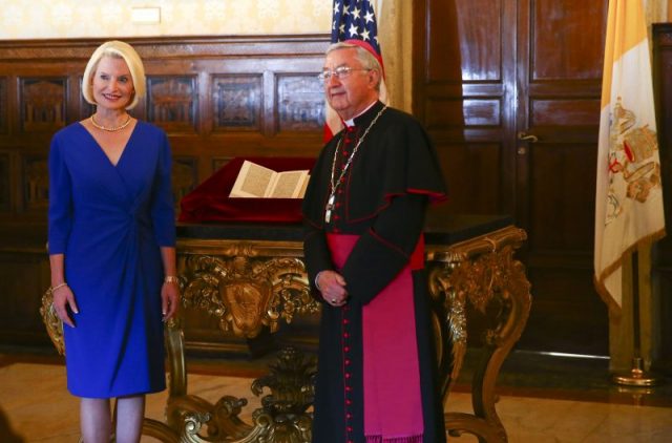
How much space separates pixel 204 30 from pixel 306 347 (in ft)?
8.15

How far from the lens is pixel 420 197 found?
142 inches

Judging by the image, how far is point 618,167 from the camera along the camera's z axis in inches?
260

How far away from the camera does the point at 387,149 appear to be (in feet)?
11.8

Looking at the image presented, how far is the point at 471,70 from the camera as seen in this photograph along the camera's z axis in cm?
771

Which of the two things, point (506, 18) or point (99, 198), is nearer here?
point (99, 198)

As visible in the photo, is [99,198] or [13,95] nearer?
[99,198]

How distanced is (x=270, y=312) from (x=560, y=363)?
3606 mm

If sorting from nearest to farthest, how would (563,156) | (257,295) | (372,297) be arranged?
(372,297), (257,295), (563,156)

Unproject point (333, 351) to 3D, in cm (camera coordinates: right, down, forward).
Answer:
(-1, 46, 372)

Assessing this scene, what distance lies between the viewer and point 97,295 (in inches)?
148

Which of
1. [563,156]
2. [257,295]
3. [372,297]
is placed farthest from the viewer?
[563,156]

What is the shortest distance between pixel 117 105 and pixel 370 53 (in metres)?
0.93

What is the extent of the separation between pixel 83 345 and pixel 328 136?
340 centimetres

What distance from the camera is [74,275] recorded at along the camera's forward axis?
12.4 ft

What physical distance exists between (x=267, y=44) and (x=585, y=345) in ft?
10.4

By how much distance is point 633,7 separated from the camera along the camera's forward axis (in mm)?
6559

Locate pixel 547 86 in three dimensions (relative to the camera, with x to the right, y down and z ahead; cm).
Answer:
(150, -96, 752)

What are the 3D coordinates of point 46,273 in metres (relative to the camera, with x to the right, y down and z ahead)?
(-2.18, 0.39, 8.00)

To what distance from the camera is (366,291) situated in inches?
140

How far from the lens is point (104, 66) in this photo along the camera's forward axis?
378 cm

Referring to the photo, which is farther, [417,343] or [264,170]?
[264,170]

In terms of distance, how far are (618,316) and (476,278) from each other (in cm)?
280
